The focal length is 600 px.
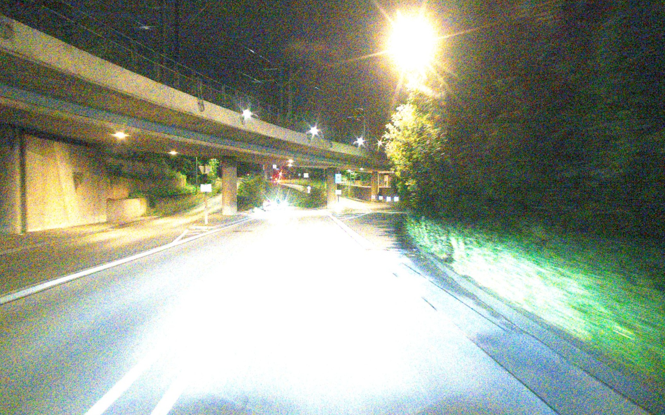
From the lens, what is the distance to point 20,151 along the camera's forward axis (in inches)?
1056

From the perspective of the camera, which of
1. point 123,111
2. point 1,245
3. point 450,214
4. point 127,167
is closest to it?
point 450,214

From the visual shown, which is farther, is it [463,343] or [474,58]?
[474,58]

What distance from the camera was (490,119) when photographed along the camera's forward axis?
40.1ft

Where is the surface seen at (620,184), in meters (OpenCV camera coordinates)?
(3.09, -0.24, 6.42)

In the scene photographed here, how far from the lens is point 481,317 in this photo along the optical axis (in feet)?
27.1

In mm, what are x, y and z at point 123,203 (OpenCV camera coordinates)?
(-15958, -267, 45423)

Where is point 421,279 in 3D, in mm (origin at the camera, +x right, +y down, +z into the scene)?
(1806, 1400, 12162)

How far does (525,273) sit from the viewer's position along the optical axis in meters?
8.48

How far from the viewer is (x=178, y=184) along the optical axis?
3040 inches

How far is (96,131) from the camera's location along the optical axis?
29020mm

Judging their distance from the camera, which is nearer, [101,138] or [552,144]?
[552,144]

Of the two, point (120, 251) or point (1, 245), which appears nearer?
point (120, 251)

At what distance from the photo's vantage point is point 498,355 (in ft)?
20.5

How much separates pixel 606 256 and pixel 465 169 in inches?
216

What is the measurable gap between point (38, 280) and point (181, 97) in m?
20.3

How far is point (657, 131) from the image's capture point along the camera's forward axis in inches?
230

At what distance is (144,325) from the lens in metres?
7.59

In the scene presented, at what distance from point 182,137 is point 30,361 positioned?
102 ft

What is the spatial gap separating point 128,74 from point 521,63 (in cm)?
1927

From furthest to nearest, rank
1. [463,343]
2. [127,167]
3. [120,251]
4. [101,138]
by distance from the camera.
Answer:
[127,167], [101,138], [120,251], [463,343]

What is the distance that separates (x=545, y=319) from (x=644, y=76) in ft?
9.70

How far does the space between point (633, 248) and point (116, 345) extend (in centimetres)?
734
